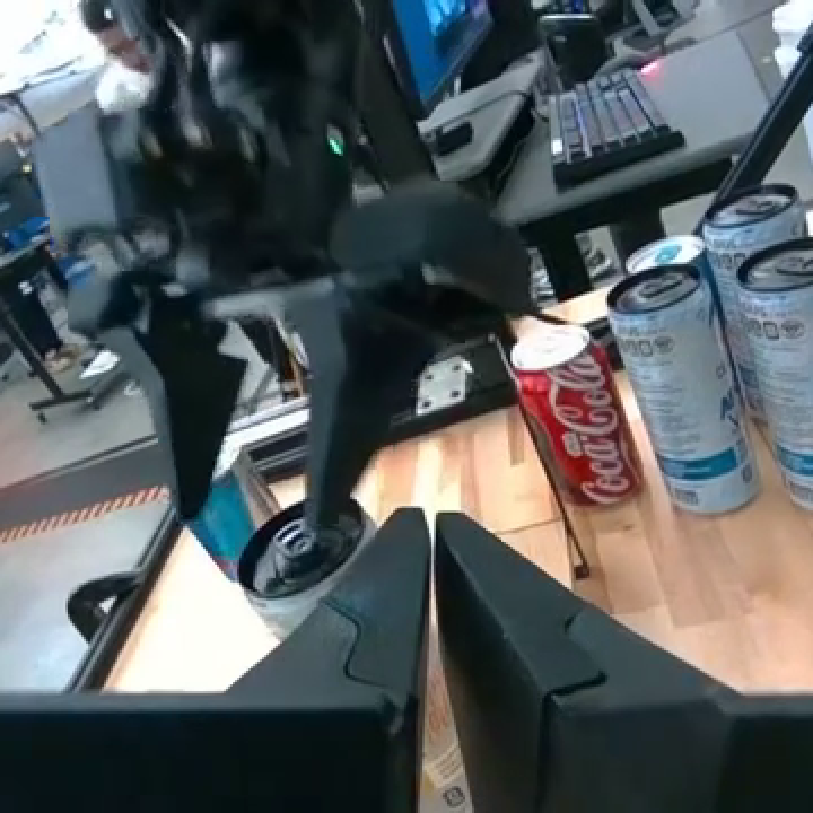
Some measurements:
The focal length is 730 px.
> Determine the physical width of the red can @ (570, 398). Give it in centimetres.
5.4 cm
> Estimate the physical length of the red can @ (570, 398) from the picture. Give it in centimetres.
12.9 cm
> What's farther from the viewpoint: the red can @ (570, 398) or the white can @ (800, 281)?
The red can
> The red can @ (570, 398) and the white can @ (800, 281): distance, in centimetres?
14.9 cm
